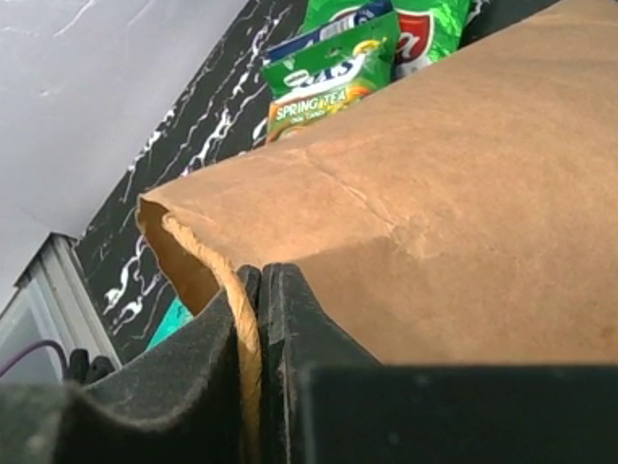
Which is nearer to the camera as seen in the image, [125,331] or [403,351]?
[403,351]

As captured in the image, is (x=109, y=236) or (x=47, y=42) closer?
(x=47, y=42)

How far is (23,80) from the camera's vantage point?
68.2 cm

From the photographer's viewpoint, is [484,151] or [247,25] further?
[247,25]

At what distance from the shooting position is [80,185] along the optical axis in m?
0.804

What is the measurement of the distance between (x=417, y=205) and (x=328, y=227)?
2.8 cm

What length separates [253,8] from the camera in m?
0.722

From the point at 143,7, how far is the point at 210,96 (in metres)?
0.123

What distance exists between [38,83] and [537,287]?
654 mm

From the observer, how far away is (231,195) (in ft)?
0.622

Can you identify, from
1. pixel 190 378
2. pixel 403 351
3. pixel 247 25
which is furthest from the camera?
pixel 247 25

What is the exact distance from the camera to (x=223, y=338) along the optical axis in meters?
0.097

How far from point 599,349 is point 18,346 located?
79.2 cm

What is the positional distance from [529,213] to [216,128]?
0.552 m

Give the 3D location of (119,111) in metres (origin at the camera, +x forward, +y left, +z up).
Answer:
(0.765, 0.231, 0.147)

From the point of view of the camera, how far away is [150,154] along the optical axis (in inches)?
30.03

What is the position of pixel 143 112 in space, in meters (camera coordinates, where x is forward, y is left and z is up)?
(0.774, 0.203, 0.147)

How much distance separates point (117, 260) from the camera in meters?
0.745

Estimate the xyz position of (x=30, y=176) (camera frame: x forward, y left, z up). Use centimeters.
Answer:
(75.7, 33.6, 6.8)

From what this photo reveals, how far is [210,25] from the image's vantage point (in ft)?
2.440

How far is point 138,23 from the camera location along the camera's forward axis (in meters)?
0.709

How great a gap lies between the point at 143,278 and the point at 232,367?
0.646m

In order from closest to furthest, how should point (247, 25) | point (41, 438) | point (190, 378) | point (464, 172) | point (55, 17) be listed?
point (41, 438) → point (190, 378) → point (464, 172) → point (55, 17) → point (247, 25)
